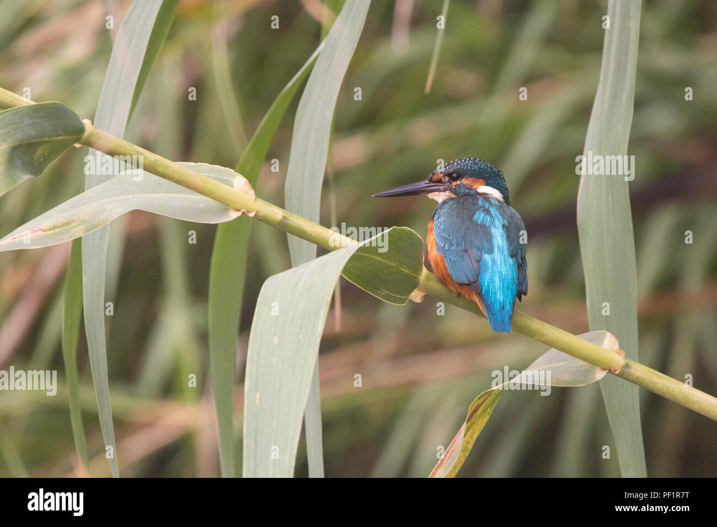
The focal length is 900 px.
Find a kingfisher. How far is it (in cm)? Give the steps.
Location: (475, 236)
Edges: (446, 164), (511, 328)
Size in pixels = √((511 − 446)² + (328 − 164)²) = 176 px
Real size ≈ 11.3 cm
Depth = focal length × real size ÷ size in pixels = 900 × 11.3 ÷ 176 = 57.8 cm
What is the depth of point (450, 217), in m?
0.586
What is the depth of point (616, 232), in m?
0.449
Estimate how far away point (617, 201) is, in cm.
45.1
